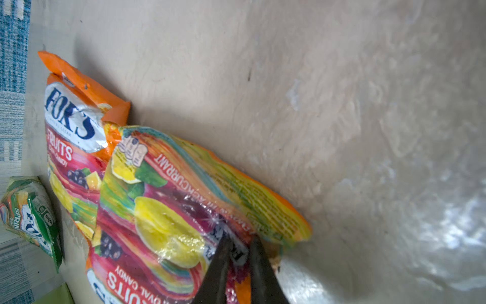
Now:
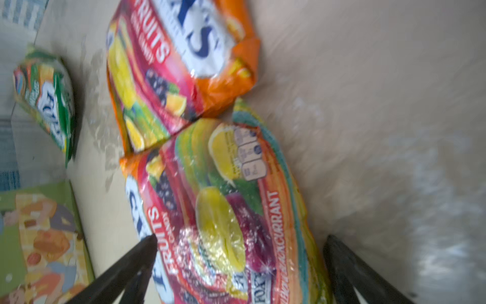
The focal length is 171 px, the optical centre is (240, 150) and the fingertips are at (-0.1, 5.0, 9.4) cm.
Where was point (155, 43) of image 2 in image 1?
[63, 151]
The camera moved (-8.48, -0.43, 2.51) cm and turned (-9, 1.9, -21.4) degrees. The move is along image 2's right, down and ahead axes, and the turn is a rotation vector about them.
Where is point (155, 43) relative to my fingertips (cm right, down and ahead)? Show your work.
Same point in image 1: (63, 151)
Lens distortion: small
Without the rotation = (63, 151) rotated by (9, -1.9, 21.4) degrees = (61, 53)
Disparity in x = 61 - 155 = -94 px
Pixels from centre = 61 - 240 = -179 px
Depth = (focal length · move right - pixels from centre · move ahead) / disparity = (171 · (-8.48) - (-179) · 2.51) / (-94) = (-1450.08 - (-449.29)) / (-94) = -1000.79 / (-94) = 10.6 cm
Right of the camera ≈ -5.3 cm
Down from the camera ≈ -6.2 cm
Offset = (right, down, depth) - fingertips = (-5.3, -6.2, 10.6) - (-0.1, 5.0, 9.4) = (-5.2, -11.2, 1.2) cm
Between the fingers? no
